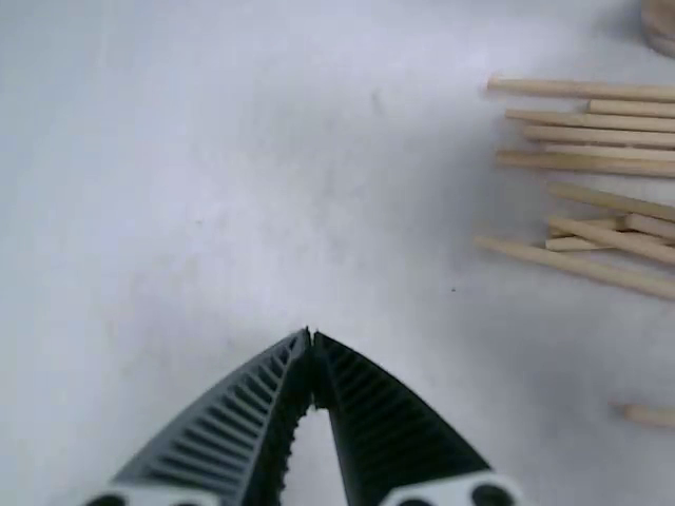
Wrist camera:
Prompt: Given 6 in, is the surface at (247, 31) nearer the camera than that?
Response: no

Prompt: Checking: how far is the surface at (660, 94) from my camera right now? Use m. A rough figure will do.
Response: 0.18 m

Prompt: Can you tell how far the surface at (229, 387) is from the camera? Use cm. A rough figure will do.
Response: 11 cm

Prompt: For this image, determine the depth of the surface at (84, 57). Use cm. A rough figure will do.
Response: 25 cm

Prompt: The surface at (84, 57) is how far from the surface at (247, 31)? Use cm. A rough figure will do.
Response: 9 cm

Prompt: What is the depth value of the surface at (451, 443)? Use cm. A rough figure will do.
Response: 9 cm

